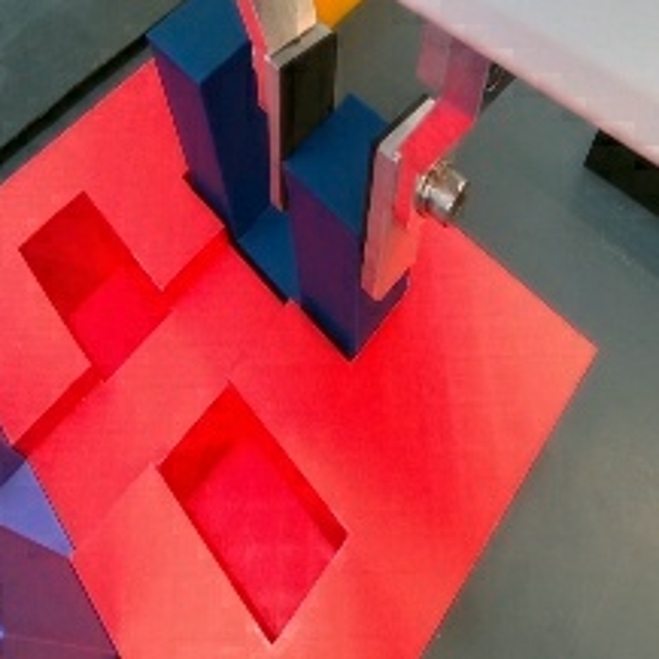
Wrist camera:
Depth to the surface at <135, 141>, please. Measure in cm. 22.2 cm
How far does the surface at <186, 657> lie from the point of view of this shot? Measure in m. 0.141 m
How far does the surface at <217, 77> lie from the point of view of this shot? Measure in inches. 6.4 in
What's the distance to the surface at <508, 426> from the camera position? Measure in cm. 16.4 cm
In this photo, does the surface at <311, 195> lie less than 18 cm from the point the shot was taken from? Yes
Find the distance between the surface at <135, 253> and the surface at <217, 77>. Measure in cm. 7.0 cm
